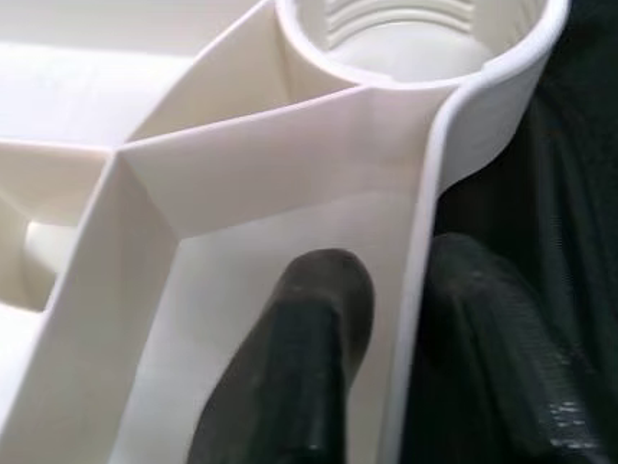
- What's the depth of the point at [144, 152] in this frame? Report lengths in cm. A rough figure will do. Number only.
= 12
- Compared with the point at [85, 234], is the point at [147, 333] farther from the camera? Return a boolean.
= true
- Depth of the point at [97, 226] from the viewer? Report lengths in cm. A rough figure will do. Number only.
= 12
